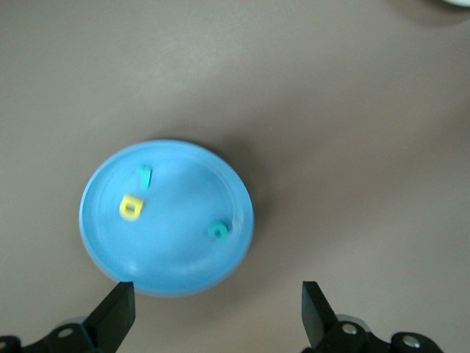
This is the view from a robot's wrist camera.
Gripper needs to go left or right to reach the blue plate seen at x=167, y=218? left
What forward advance puts the fingertips level with the blue plate seen at x=167, y=218 (metres)? 0.183
